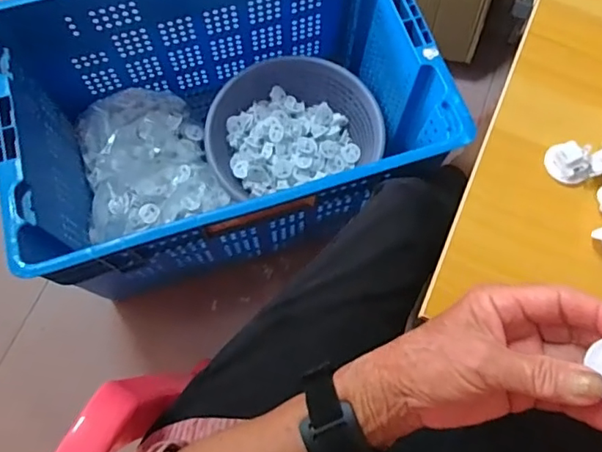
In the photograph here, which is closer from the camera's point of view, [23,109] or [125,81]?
[23,109]

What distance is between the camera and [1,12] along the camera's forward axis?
708 mm

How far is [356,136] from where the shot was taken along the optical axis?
956 millimetres

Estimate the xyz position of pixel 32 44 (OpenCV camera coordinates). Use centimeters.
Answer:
(-38.1, -25.8, 75.2)

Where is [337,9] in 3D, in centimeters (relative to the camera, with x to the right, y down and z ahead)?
(6.4, -37.8, 91.6)

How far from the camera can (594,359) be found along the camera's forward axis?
28.4 centimetres

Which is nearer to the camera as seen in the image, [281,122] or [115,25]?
[115,25]

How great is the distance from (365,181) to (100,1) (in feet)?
1.511

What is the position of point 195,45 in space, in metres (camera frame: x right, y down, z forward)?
(-0.182, -0.312, 0.909)

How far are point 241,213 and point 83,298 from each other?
50.7cm

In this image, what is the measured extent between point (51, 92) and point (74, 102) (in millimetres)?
65

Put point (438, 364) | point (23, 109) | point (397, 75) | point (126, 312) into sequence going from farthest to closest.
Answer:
point (126, 312), point (397, 75), point (23, 109), point (438, 364)

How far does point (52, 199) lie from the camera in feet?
2.387

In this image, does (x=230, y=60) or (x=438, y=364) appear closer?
(x=438, y=364)

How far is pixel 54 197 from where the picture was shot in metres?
0.737

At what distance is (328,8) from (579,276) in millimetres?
696

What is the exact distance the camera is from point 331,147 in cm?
94.5

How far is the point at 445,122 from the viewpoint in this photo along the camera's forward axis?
69.0cm

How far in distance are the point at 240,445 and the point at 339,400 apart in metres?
0.071

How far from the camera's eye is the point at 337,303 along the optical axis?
0.516 m

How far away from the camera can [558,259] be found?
0.388 meters

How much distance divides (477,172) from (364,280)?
0.166 meters

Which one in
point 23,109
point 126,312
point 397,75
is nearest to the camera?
point 23,109
